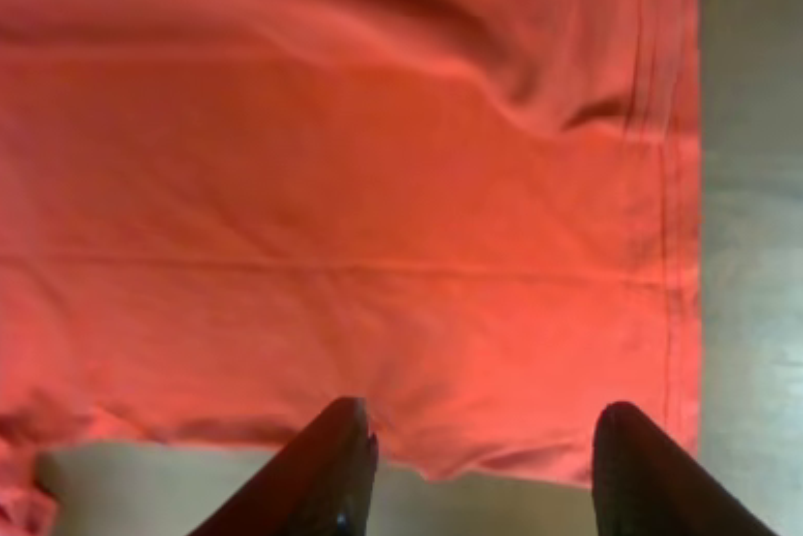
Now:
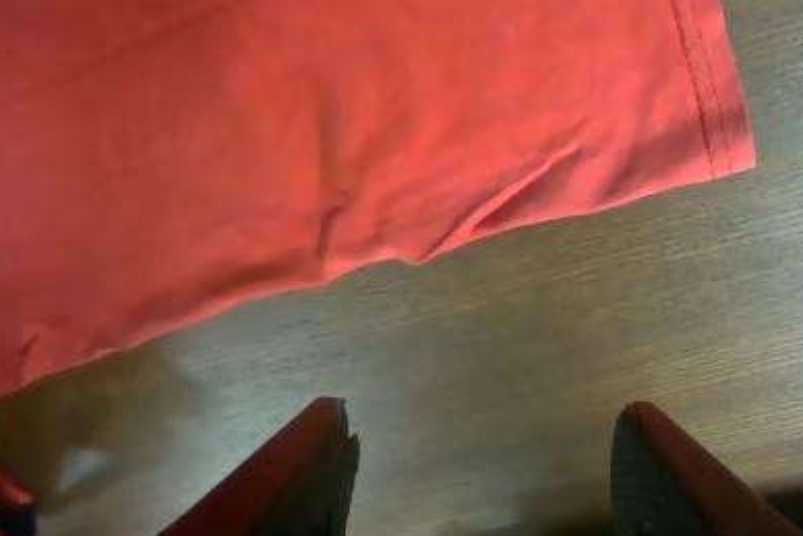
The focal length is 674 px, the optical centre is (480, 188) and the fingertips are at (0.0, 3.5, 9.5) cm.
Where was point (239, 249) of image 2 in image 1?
[289, 418]
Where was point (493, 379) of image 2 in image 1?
out of view
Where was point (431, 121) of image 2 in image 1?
[466, 394]
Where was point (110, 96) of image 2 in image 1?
[217, 288]
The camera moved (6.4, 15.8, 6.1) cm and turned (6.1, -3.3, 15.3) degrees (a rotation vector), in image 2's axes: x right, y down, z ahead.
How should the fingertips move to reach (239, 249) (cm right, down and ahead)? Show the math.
In image 1: (289, 418)
Lens distortion: small
Corrected for the turn = (289, 418) rotated by (-6.1, 3.3, -15.3) degrees = (401, 537)
Parallax in y = 537 - 249 = 288 px
Pixels from centre = 537 - 188 = 349 px
Depth = (focal length · move down - pixels from centre · move ahead) / parallax = (674 · 15.8 - 349 · 6.1) / 288 = (10649.2 - 2128.9) / 288 = 8520.3 / 288 = 29.6 cm
Right of the camera = (x - centre x) · depth / focal length = (239 - 480) · 29.6 / 674 = -10.6 cm
Down from the camera = (y - centre y) · depth / focal length = (249 - 188) · 29.6 / 674 = 2.7 cm
Offset = (right, down, depth) - fingertips = (-10.6, 2.7, 29.6) - (0.0, 3.5, 9.5) = (-10.6, -0.8, 20.1) cm
Would closing now pinch that exact spot? no
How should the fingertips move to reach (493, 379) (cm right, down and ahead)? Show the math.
In image 1: out of view, so can't triangulate
Estimated depth ≈ 29.9 cm
Right of the camera = (x - centre x) · depth / focal length = (493 - 480) · 29.9 / 674 = 0.6 cm
Down from the camera = (y - centre y) · depth / focal length = (379 - 188) · 29.9 / 674 = 8.5 cm
Offset = (right, down, depth) - fingertips = (0.6, 8.5, 29.9) - (0.0, 3.5, 9.5) = (0.6, 5.0, 20.4) cm
Would closing now pinch that exact spot? no
